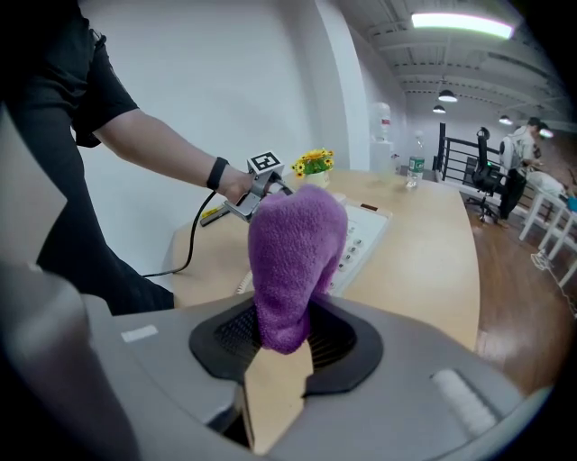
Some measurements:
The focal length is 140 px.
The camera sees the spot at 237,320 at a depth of 2.6 inches.
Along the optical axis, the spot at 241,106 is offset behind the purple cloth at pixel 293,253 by 21.1 inches.
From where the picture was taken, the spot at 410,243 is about 9.8 inches away.
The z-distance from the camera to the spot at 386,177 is 20.4 inches.
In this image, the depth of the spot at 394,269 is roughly 8.5 inches.
